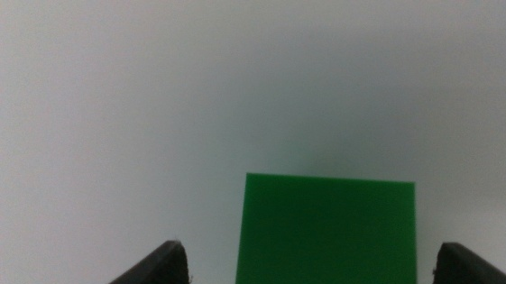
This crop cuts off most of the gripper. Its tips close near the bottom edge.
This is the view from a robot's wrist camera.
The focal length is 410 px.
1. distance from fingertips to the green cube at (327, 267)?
0.6 centimetres.
